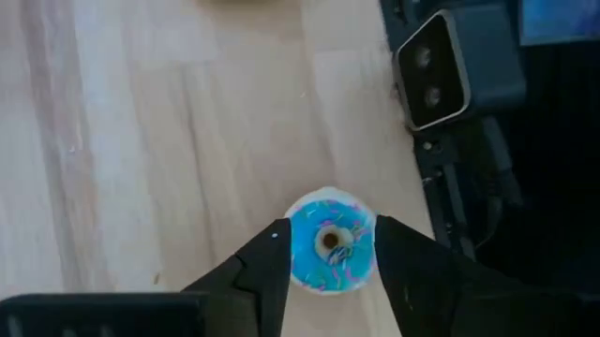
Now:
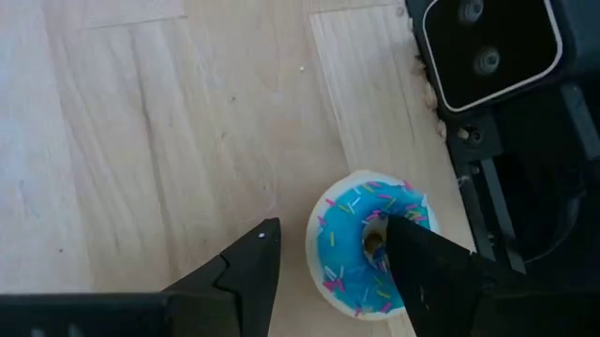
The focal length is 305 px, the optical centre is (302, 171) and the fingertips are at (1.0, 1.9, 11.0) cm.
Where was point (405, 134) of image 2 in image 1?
[381, 144]
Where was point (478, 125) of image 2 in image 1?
[439, 139]
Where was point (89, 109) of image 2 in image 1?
[154, 126]
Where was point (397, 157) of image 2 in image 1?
[374, 162]
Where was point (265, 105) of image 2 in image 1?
[275, 122]
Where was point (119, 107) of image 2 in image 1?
[174, 124]
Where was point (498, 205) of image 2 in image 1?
[455, 201]
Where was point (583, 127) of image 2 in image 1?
[496, 147]
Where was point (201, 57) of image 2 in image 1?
[229, 87]
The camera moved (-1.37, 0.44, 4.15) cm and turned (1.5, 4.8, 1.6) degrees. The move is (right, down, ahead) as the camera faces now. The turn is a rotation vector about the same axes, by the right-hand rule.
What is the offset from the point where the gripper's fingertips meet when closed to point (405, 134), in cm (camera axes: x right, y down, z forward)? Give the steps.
Same point in image 1: (381, 144)
Lens distortion: small
Corrected for the turn = (381, 144) rotated by (-1.5, -4.8, -1.6) degrees = (353, 151)
Parallax in x = 353 − 405 = -52 px
Pixels from centre = 353 − 302 = 51 px
Depth = (focal length × move right − pixels from centre × move ahead) ÷ parallax = (305 × (-1.37) − 51 × 4.15) ÷ (-52) = (-417.85 − 211.65) ÷ (-52) = -629.5 ÷ (-52) = 12.1 cm
Right of the camera = (x − centre x) × depth ÷ focal length = (405 − 302) × 12.1 ÷ 305 = 4.1 cm
Down from the camera = (y − centre y) × depth ÷ focal length = (134 − 171) × 12.1 ÷ 305 = -1.5 cm
From the fingertips = (right, down, depth) − fingertips = (4.1, -1.5, 12.1) − (1.0, 1.9, 11.0) = (3.1, -3.4, 1.1) cm
Between the fingers? no
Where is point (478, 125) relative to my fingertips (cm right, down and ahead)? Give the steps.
Same point in image 1: (439, 139)
Lens distortion: small
Corrected for the turn = (439, 139) rotated by (-1.5, -4.8, -1.6) degrees = (408, 145)
Parallax in x = 408 − 478 = -70 px
Pixels from centre = 408 − 302 = 106 px
Depth = (focal length × move right − pixels from centre × move ahead) ÷ parallax = (305 × (-1.37) − 106 × 4.15) ÷ (-70) = (-417.85 − 439.9) ÷ (-70) = -857.75 ÷ (-70) = 12.3 cm
Right of the camera = (x − centre x) × depth ÷ focal length = (478 − 302) × 12.3 ÷ 305 = 7.1 cm
Down from the camera = (y − centre y) × depth ÷ focal length = (125 − 171) × 12.3 ÷ 305 = -1.9 cm
From the fingertips = (right, down, depth) − fingertips = (7.1, -1.9, 12.3) − (1.0, 1.9, 11.0) = (6.1, -3.8, 1.3) cm
Between the fingers? no
